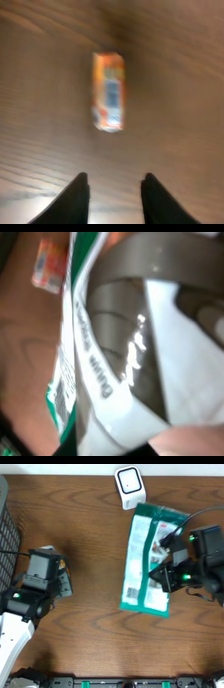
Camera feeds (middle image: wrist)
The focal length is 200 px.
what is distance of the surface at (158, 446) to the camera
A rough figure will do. 28 cm
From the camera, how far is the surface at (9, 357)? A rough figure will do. 42 cm
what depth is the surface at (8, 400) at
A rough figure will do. 41 cm
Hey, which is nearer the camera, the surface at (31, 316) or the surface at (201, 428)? The surface at (201, 428)
